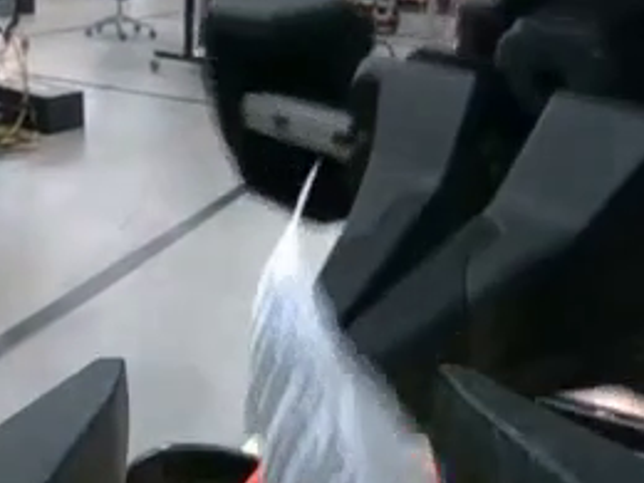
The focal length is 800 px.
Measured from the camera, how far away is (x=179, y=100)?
5.140 metres

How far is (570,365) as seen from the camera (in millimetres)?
155

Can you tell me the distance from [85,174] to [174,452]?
3.424 m

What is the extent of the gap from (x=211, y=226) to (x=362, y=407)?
3207mm

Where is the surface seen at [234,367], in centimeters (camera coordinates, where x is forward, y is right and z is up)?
(227.9, -25.7, -36.2)

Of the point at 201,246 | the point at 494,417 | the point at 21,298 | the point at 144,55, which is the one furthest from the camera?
the point at 144,55

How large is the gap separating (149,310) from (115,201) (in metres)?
1.031

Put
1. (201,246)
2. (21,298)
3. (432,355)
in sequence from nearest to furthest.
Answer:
(432,355) < (21,298) < (201,246)

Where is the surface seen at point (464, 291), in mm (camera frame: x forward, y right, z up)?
(131, 22, -8)

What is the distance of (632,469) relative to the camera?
78 mm

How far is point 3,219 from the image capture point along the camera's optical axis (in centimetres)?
313.9

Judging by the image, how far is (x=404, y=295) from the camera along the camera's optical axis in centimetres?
13.2

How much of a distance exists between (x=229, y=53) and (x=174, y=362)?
2144 mm

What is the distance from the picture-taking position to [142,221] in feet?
10.680

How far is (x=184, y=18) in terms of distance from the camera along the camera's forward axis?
581.4cm

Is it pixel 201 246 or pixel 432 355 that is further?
pixel 201 246

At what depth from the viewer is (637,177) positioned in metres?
0.136

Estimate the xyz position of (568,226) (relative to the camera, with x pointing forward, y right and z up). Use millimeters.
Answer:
(137, 40, 2)

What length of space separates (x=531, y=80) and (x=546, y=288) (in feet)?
0.168

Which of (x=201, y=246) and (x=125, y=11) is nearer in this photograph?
(x=201, y=246)

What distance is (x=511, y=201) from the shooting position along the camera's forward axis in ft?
0.469

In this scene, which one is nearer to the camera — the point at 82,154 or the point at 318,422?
the point at 318,422

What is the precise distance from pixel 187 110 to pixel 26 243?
219.2cm
